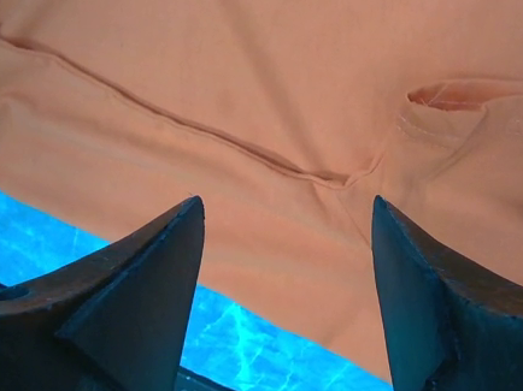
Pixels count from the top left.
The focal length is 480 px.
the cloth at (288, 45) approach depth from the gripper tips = 4.6 in
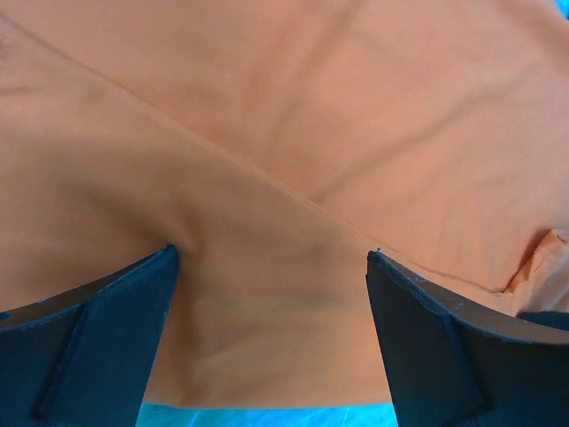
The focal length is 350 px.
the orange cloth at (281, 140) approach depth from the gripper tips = 2.3 in
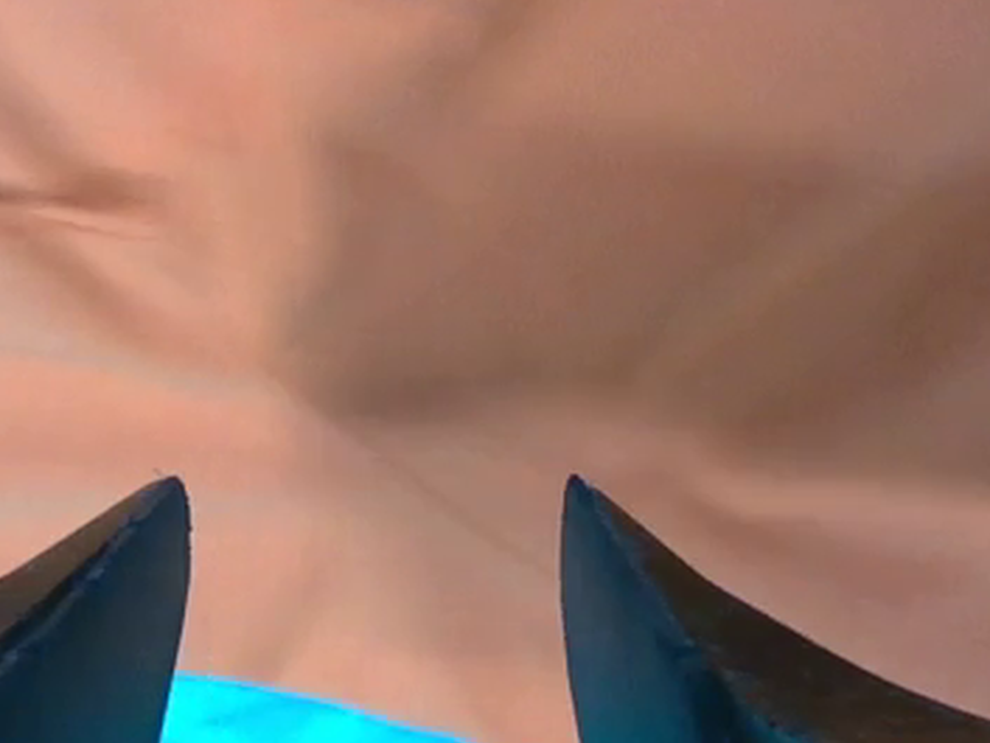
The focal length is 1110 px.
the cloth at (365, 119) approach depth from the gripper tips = 1.7 in
